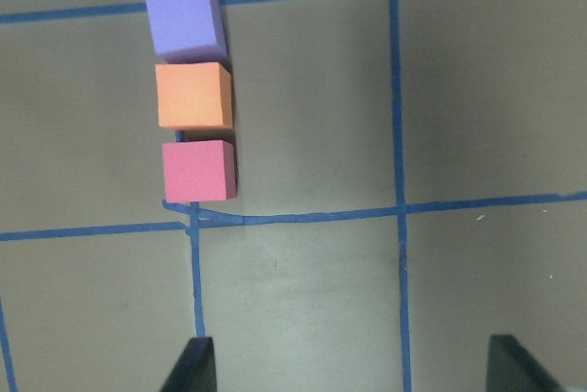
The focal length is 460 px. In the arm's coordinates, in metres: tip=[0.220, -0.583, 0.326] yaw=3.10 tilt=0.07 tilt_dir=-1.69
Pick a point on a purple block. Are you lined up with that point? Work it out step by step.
Purple block: at (187, 26)
Spot straight below the gripper: (335, 226)
Error right in the image ≈ -0.130 m
Error up in the image ≈ 0.188 m
Image right, in the arm's axes = (cos(yaw), sin(yaw)) = (cos(3.10), sin(3.10)) = (-0.999, 0.042)
Image up, in the arm's axes = (-sin(yaw), cos(yaw)) = (-0.042, -0.999)
Move = error right × image right + error up × image up = -0.130 × (-0.999, 0.042) + 0.188 × (-0.042, -0.999) = (0.122, -0.193) m
New position = tip + move = (0.220, -0.583) + (0.122, -0.193) = (0.342, -0.776) m
Length of the move = √(0.122² + (-0.193)²) = 0.228 m
Lined up (within 0.02 m)? 0.228 ≥ 0.02, so no
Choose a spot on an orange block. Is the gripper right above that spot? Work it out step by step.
Orange block: at (192, 91)
Spot straight below the gripper: (335, 226)
Error right in the image ≈ -0.132 m
Error up in the image ≈ 0.134 m
Image right, in the arm's axes = (cos(yaw), sin(yaw)) = (cos(3.10), sin(3.10)) = (-0.999, 0.042)
Image up, in the arm's axes = (-sin(yaw), cos(yaw)) = (-0.042, -0.999)
Move = error right × image right + error up × image up = -0.132 × (-0.999, 0.042) + 0.134 × (-0.042, -0.999) = (0.126, -0.139) m
New position = tip + move = (0.220, -0.583) + (0.126, -0.139) = (0.346, -0.722) m
Length of the move = √(0.126² + (-0.139)²) = 0.188 m
Lined up (within 0.02 m)? 0.188 ≥ 0.02, so no
